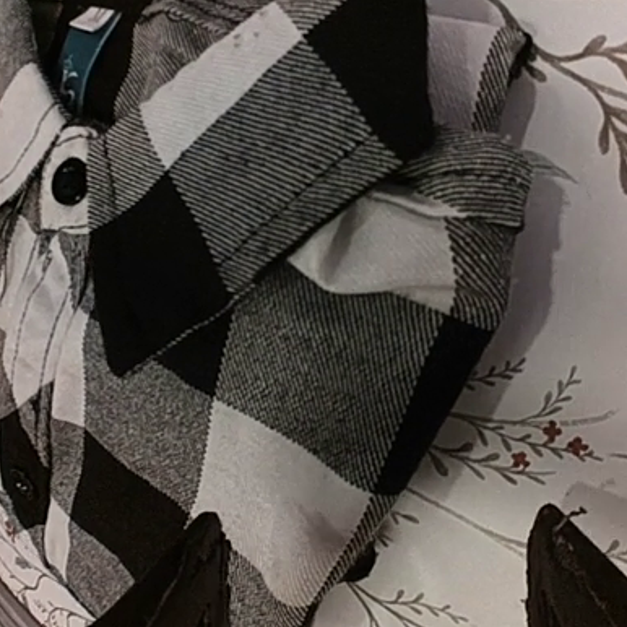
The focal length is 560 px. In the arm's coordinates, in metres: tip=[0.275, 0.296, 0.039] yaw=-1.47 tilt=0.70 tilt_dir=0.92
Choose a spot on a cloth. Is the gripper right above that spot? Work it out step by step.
Cloth: pixel (213, 293)
Spot straight below the gripper: (394, 524)
Gap right in the image ≈ -0.026 m
Gap up in the image ≈ 0.046 m
Image right, in the arm's axes = (cos(yaw), sin(yaw)) = (cos(-1.47), sin(-1.47)) = (0.101, -0.995)
Image up, in the arm's axes = (-sin(yaw), cos(yaw)) = (0.995, 0.101)
Move = gap right × image right + gap up × image up = -0.026 × (0.101, -0.995) + 0.046 × (0.995, 0.101) = (0.043, 0.031) m
Target = tip + move = (0.275, 0.296) + (0.043, 0.031) = (0.318, 0.327) m
Distance to move = √(0.043² + 0.031²) = 0.053 m
Lined up (within 0.02 m)? 0.053 ≥ 0.02, so no
